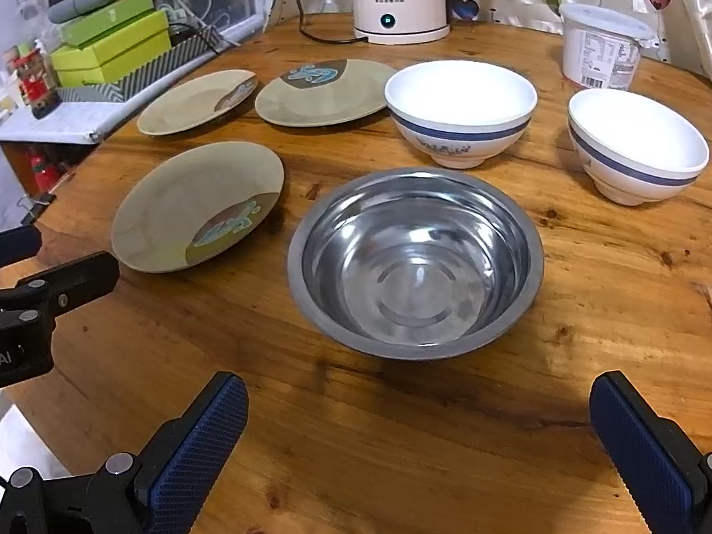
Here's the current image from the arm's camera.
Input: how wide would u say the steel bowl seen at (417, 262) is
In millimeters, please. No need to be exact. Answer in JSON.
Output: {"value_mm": 128}
